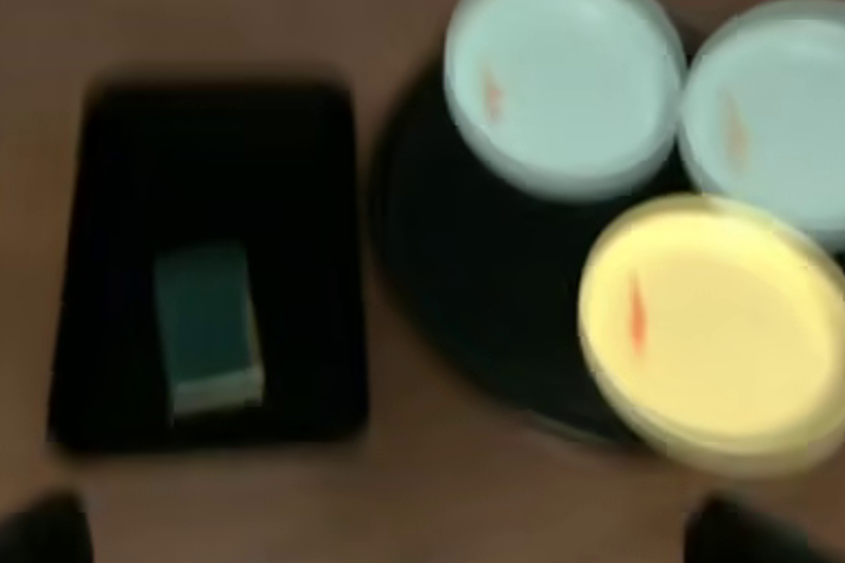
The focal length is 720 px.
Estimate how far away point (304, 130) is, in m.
0.54
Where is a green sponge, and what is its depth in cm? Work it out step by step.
Pixel: (210, 328)
Edge pixels: (195, 244), (219, 409)
Apparent size = sqrt((219 - 195)^2 + (409 - 244)^2) = 167 px
Real size ≈ 11.7 cm
Distance from the camera = focal length * real size / apparent size = 720 * 11.7 / 167 = 50.4 cm
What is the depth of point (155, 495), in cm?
43.8
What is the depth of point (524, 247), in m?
0.51
